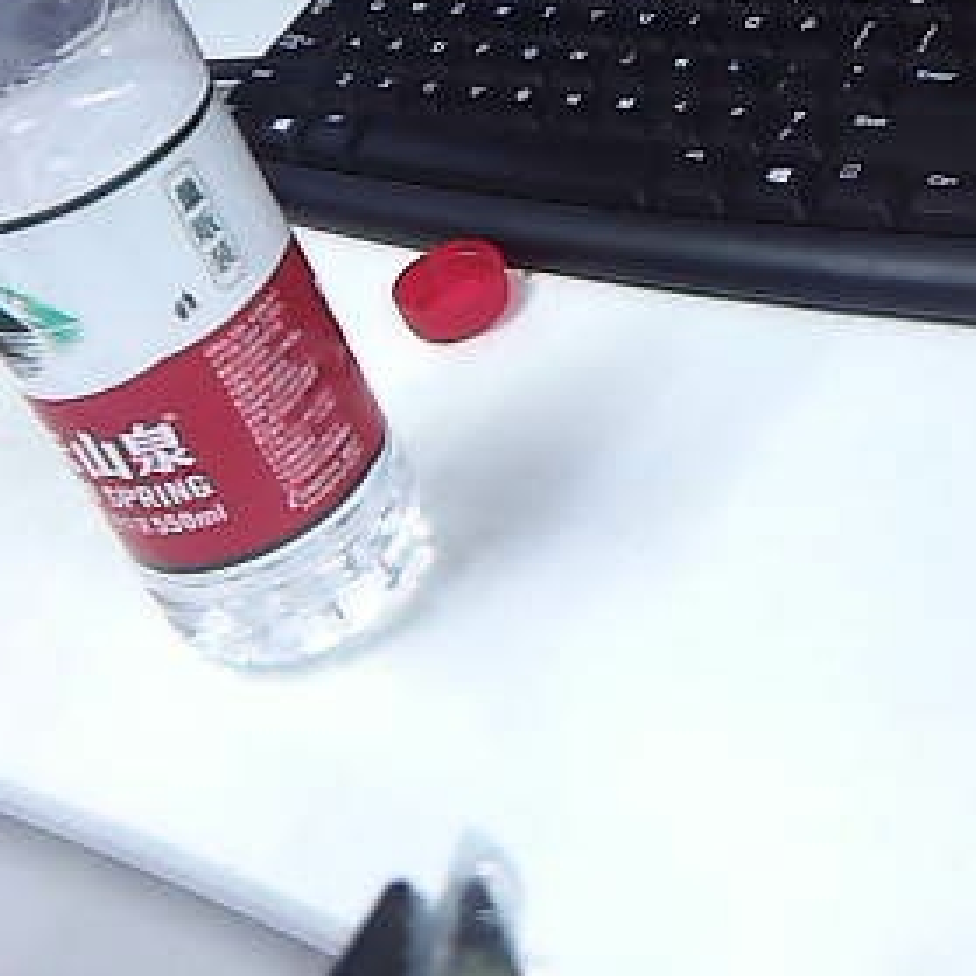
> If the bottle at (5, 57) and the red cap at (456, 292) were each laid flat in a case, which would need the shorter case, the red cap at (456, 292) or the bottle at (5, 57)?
The red cap
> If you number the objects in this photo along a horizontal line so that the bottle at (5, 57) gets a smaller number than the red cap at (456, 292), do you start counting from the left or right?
Left
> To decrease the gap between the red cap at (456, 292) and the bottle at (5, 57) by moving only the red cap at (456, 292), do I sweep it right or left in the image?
Left
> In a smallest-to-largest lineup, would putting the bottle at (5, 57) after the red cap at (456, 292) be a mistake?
No
